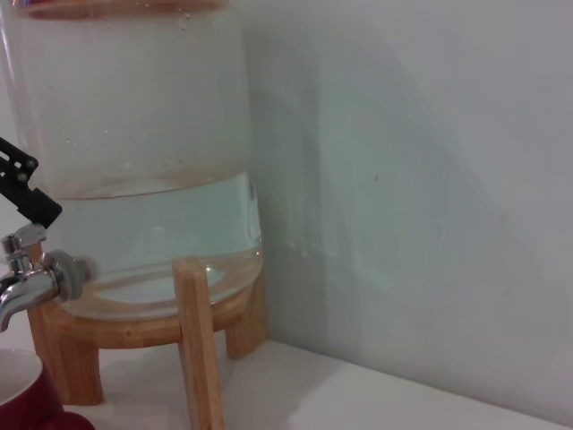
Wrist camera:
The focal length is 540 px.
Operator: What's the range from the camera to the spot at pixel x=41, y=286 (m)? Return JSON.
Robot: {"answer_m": 0.330}
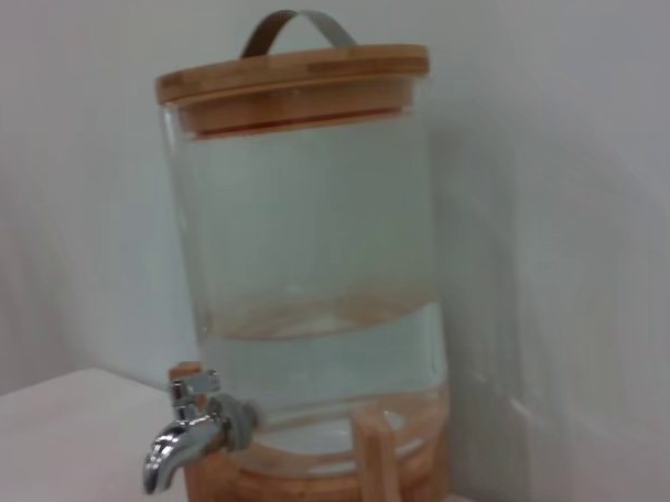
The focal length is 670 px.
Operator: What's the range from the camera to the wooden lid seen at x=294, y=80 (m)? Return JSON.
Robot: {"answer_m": 0.323}
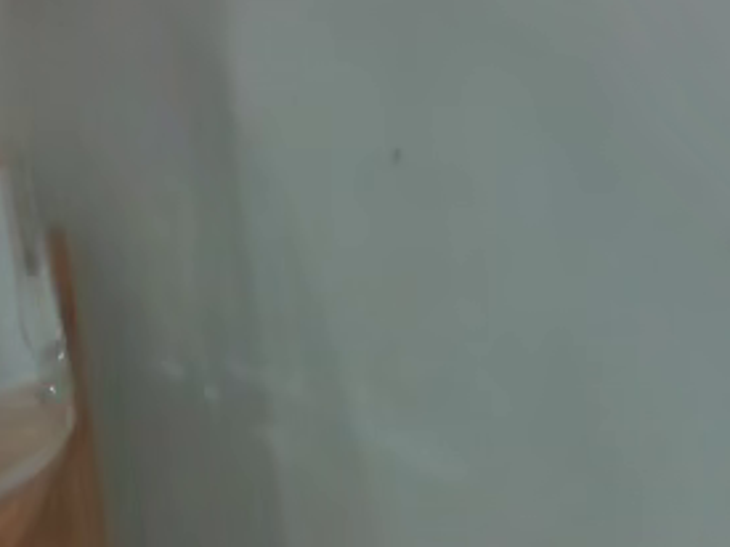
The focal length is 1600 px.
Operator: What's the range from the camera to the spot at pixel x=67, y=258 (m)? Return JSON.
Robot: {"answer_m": 0.501}
